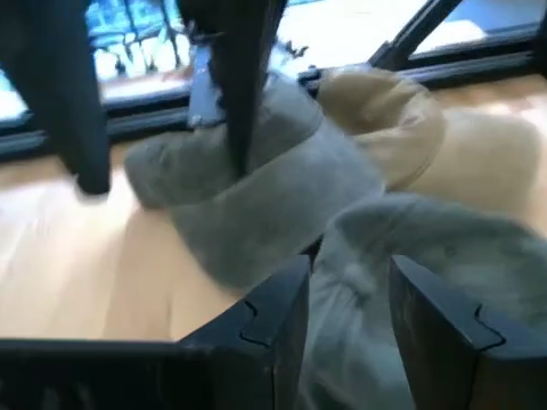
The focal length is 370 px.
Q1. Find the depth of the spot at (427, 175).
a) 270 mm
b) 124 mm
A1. a

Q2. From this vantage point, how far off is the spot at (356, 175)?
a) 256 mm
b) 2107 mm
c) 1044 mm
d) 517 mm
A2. a

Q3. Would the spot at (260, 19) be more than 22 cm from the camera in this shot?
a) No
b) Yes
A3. a

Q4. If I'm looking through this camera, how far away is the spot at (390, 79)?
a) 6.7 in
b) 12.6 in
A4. b

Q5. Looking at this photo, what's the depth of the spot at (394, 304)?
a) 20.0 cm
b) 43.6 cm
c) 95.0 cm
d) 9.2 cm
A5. d

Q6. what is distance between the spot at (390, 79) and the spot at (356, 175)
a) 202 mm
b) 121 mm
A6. b

